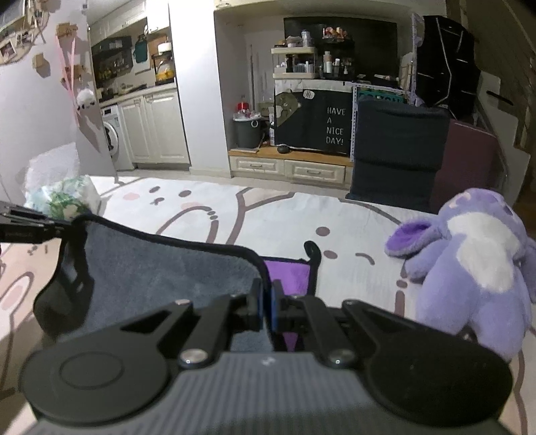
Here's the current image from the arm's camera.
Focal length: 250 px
Query: Suppose the purple plush toy gets flicked horizontally so it crosses the whole picture before leaving. Does it go left or right?
Options: left | right
Result: left
Query: In photo terms, if a rope tied to the purple plush toy is pulled rightwards, does the purple plush toy move toward the centre or away from the centre?
Options: toward the centre | away from the centre
Result: away from the centre
